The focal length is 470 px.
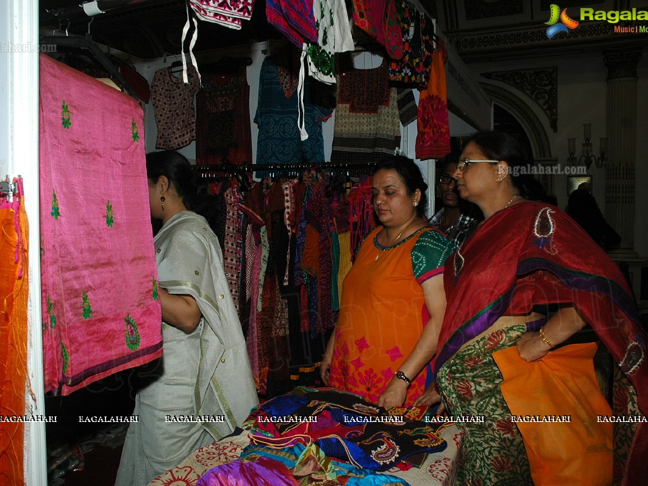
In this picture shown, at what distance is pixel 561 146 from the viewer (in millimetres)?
8413

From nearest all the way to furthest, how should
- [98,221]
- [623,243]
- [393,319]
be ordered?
1. [98,221]
2. [393,319]
3. [623,243]

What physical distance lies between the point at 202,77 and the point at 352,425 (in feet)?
11.2

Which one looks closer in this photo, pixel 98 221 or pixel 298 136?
pixel 98 221

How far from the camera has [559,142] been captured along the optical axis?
27.6ft

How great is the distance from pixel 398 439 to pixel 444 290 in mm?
809

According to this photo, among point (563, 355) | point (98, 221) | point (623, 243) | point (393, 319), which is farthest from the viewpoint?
point (623, 243)

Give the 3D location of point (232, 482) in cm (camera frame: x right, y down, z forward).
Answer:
(-20, 53, 103)

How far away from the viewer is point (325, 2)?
5.89ft

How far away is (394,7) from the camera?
2545 millimetres

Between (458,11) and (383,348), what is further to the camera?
(458,11)

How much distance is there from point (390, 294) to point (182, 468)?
1124mm

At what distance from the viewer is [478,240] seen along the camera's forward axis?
1923 millimetres

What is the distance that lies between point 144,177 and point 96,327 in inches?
17.2

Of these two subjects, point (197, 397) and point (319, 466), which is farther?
point (197, 397)

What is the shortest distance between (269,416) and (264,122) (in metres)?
2.74

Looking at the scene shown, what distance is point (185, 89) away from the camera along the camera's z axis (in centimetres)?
393

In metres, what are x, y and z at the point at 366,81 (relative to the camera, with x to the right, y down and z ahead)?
(0.33, -1.23, 3.56)

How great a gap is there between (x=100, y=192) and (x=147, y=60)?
3329mm

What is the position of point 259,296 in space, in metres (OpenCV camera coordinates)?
(-0.46, 0.38, 3.30)

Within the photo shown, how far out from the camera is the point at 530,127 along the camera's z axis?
8.64m

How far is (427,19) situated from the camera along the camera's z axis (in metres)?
3.05

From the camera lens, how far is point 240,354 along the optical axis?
1.89 metres
